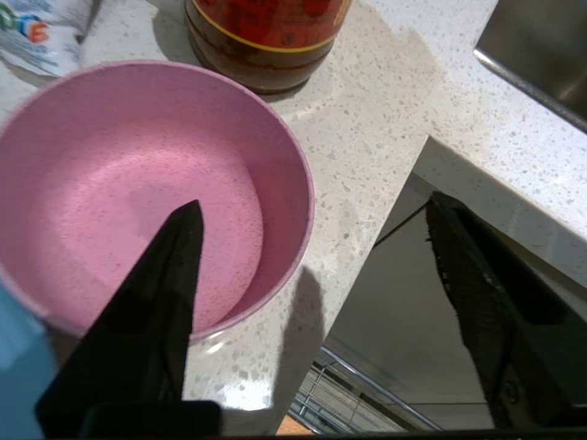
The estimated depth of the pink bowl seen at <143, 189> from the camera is 19.6 centimeters.
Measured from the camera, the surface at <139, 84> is 17.8 centimeters away.
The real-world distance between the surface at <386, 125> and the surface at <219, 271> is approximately 14.2 centimeters.
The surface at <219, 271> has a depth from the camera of 18.8 centimeters.
